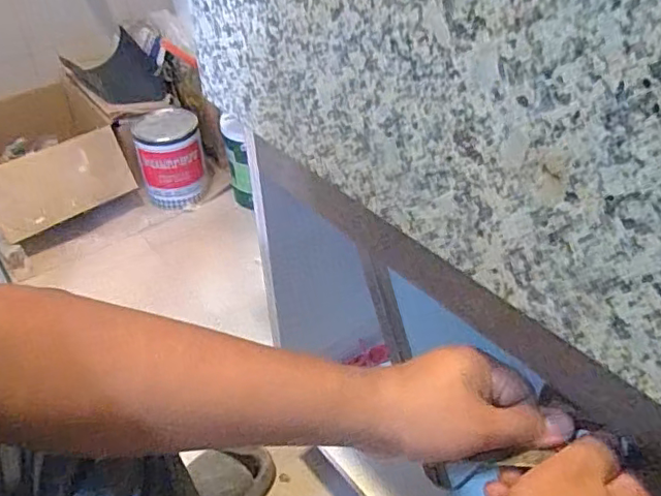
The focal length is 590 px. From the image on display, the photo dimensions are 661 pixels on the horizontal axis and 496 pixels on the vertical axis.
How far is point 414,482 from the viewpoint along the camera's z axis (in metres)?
0.773

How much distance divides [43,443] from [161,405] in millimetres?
72

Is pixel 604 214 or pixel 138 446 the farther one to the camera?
pixel 138 446

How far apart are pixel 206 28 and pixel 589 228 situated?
34.4 centimetres

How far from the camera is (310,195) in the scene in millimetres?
544

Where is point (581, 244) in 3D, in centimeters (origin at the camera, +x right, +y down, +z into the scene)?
(11.5, -0.2, 27.6)

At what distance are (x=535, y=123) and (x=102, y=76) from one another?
162.7cm

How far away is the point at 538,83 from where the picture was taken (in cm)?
25.5

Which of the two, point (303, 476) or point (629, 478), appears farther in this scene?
point (303, 476)

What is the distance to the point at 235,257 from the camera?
1392 mm

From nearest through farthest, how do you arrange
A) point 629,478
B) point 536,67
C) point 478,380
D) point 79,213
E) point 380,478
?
point 536,67, point 629,478, point 478,380, point 380,478, point 79,213

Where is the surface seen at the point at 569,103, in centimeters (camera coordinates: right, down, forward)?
(9.8, -6.0, 24.8)

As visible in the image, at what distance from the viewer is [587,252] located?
0.903ft

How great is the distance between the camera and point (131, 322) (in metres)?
0.349

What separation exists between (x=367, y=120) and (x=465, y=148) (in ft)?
0.251

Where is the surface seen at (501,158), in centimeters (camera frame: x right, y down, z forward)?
(8.3, -4.4, 29.0)

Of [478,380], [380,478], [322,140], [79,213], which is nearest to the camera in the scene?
[478,380]

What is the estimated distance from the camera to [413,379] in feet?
1.205

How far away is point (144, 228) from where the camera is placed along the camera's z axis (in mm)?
1471

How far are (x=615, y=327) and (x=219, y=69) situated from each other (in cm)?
35.4

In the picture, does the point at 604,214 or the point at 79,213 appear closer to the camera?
the point at 604,214

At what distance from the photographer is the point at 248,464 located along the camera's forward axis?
926mm

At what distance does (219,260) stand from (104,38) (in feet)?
2.776
